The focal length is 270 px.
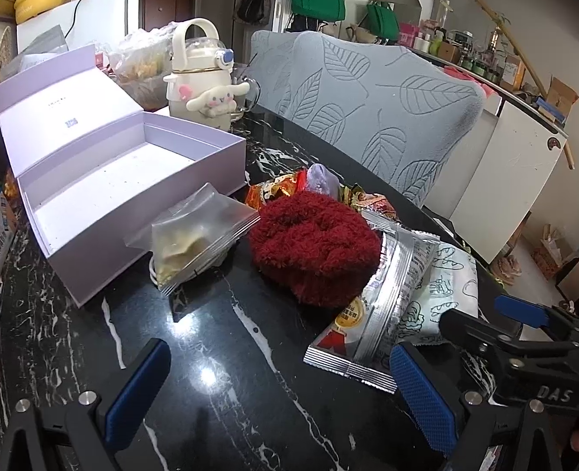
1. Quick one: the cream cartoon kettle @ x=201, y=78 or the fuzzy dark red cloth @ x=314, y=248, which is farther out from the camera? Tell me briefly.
Probably the cream cartoon kettle.
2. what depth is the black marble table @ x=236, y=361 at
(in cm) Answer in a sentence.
It's about 15.9 cm away.
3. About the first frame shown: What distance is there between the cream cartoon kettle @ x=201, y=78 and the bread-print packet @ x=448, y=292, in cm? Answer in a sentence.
They're about 37.0 cm apart.
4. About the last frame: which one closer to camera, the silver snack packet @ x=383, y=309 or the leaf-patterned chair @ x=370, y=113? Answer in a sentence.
The silver snack packet is nearer.
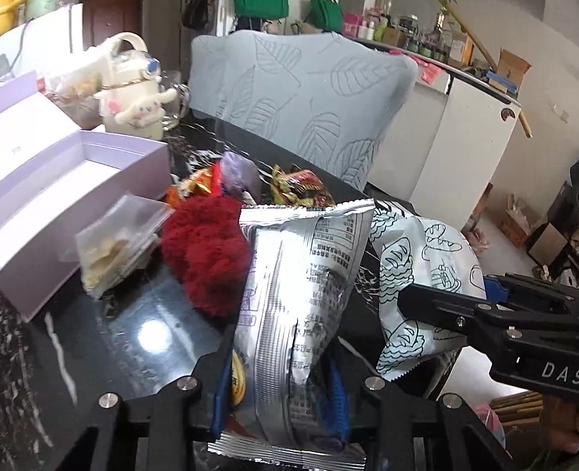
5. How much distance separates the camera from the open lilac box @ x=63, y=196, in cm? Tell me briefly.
Looks like 26.1 cm.
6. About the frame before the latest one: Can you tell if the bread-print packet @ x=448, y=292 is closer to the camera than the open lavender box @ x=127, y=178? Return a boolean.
true
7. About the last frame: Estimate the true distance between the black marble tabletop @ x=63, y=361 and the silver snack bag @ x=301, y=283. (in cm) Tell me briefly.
approx 18.8 cm
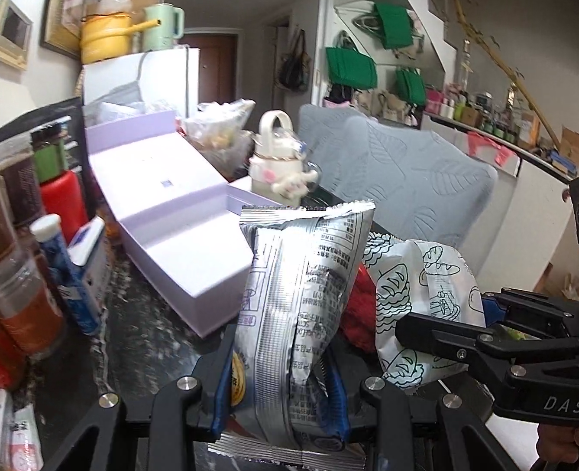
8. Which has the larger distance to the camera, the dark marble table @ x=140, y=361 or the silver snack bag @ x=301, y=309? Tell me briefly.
The dark marble table, I'd say.
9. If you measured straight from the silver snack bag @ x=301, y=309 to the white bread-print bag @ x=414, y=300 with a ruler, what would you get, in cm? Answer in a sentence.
My estimate is 7.7 cm.
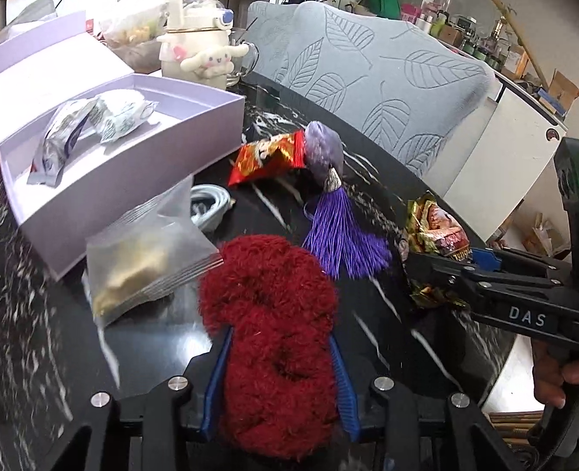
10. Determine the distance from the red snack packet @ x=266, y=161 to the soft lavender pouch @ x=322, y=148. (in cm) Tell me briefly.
Approximately 4.7 cm.
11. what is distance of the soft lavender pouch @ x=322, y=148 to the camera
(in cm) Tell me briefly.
20.6 cm from the camera.
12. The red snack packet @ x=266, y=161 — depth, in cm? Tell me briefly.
Roughly 21.5 cm.
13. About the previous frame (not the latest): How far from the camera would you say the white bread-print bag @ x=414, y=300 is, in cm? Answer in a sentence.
It's roughly 12.7 cm from the lens.
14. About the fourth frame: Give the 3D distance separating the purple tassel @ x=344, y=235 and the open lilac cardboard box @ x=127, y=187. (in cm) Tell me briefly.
Approximately 16.8 cm.
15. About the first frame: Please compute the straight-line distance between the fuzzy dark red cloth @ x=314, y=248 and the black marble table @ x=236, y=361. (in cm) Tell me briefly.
Looks like 9.0 cm.
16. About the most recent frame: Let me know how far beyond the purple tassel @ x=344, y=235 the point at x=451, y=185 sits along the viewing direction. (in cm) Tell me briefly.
by 119.1 cm
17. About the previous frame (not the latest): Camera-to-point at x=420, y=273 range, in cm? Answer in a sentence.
It's roughly 13.0 cm from the lens.
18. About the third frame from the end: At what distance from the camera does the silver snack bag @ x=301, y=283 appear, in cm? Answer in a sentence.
The camera is 9.4 cm from the silver snack bag @ x=301, y=283.
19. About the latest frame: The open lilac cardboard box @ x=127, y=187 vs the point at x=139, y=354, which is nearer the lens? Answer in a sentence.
The point at x=139, y=354 sits closer.
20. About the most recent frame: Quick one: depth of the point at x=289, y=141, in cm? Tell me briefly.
Estimated at 21.8 cm.
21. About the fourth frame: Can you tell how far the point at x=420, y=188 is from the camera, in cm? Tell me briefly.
Looks like 29.6 cm.
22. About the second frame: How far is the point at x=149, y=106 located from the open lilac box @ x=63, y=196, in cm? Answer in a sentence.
The distance is about 17.1 cm.
